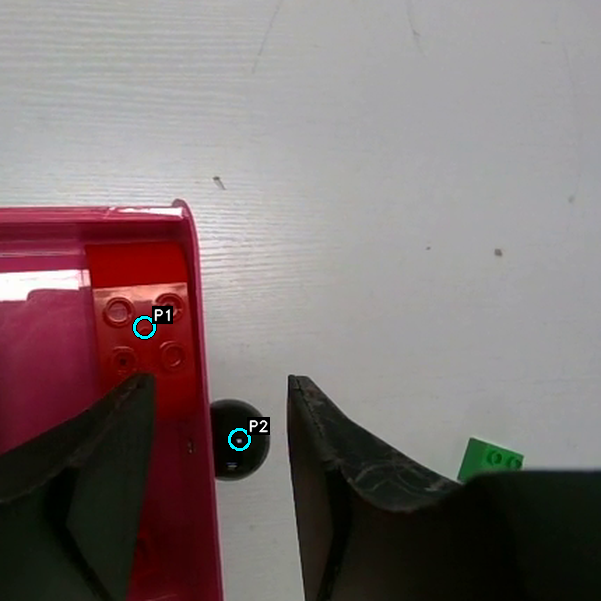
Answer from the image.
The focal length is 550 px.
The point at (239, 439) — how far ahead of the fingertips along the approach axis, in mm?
8 millimetres
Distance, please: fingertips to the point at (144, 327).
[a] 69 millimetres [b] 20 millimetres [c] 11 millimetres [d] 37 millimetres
d
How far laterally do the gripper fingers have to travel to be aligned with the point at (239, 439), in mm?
Right 6 millimetres
